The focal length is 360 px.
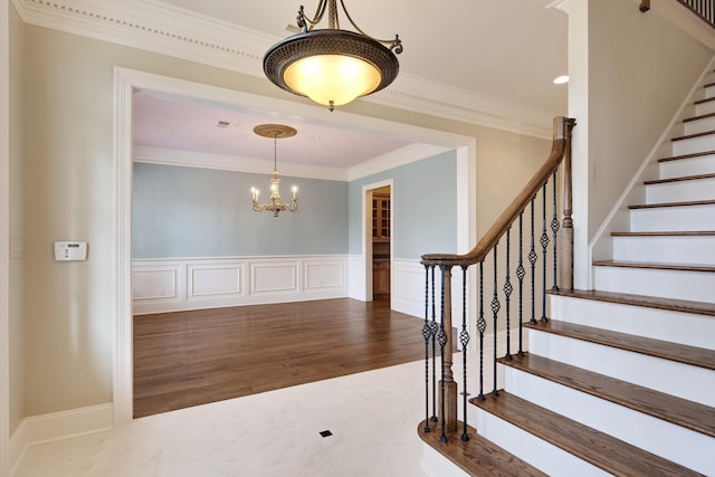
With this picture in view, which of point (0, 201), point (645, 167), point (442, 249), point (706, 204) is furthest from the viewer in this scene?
point (442, 249)

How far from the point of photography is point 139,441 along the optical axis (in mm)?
2186

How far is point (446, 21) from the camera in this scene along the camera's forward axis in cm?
261

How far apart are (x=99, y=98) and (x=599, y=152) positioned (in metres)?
3.21

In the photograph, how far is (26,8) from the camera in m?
2.12

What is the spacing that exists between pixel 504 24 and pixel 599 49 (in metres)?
0.70

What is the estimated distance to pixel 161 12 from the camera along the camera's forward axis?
244 cm

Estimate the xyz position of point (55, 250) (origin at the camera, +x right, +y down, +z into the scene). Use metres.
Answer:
(-1.85, 0.08, 2.20)

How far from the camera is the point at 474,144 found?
3.95 meters

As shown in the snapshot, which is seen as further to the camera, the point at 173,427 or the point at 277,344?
the point at 277,344

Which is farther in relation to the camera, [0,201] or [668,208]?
[668,208]

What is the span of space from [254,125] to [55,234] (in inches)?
115

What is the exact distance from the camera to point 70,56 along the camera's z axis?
2.25m

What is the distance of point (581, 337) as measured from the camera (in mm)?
1771

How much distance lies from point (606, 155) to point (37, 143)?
3.52 metres

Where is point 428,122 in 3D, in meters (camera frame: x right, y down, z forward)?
(0.72, -1.18, 3.65)

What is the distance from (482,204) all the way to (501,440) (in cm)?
274

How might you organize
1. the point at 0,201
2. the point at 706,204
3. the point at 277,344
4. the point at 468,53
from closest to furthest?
1. the point at 0,201
2. the point at 706,204
3. the point at 468,53
4. the point at 277,344

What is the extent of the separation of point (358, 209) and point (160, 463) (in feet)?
19.1

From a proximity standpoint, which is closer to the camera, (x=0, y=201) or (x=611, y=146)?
(x=0, y=201)

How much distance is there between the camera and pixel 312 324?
5.18 metres

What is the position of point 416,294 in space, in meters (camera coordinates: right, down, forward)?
(0.95, 0.90, 5.80)

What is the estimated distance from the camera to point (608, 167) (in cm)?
233
